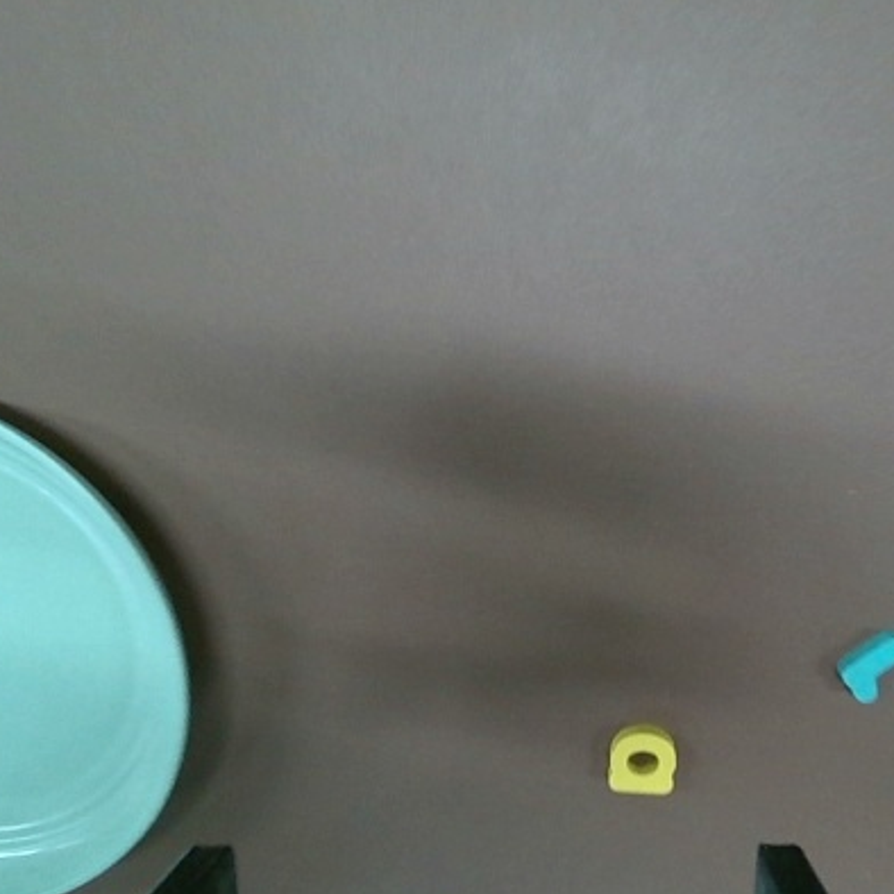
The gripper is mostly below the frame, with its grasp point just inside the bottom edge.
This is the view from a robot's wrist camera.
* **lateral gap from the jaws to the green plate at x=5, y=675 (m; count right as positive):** -0.189
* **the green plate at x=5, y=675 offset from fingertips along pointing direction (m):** 0.153
